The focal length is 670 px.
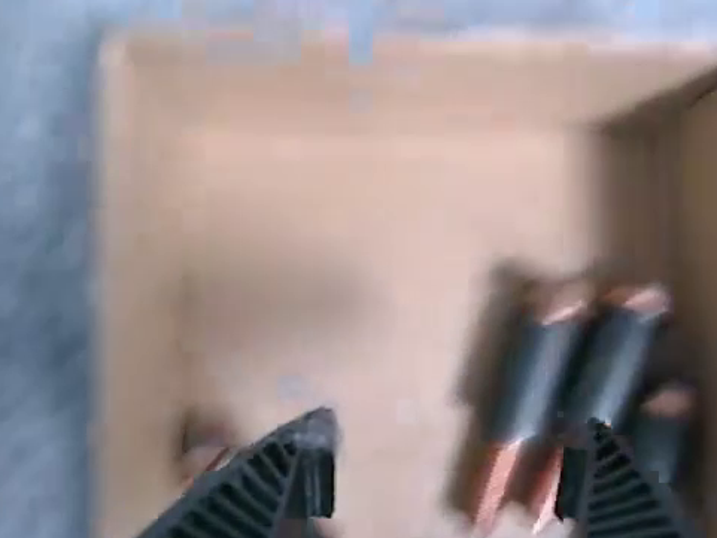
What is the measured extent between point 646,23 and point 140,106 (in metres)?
0.156

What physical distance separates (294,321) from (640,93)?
11.2 cm

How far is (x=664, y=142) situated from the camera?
0.197m

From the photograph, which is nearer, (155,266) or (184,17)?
(155,266)

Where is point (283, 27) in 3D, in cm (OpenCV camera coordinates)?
(-2.3, -7.4, 21.3)

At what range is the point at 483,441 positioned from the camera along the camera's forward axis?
0.617ft

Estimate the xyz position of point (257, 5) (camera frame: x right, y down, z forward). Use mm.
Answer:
(-31, -81, 214)

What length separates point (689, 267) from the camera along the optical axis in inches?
7.25

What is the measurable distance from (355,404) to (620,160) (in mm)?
109

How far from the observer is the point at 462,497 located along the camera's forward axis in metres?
0.185

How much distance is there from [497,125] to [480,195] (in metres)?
0.021

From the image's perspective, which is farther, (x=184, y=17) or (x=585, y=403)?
(x=184, y=17)

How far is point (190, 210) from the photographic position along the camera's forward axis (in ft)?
0.657

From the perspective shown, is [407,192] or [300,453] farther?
[407,192]

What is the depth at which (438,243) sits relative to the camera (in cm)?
19.9

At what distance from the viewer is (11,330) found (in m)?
0.195

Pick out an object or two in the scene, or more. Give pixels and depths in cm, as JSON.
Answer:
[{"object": "cardboard box", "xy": [137, 245], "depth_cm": 16.1}]

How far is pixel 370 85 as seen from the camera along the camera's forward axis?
0.173 meters
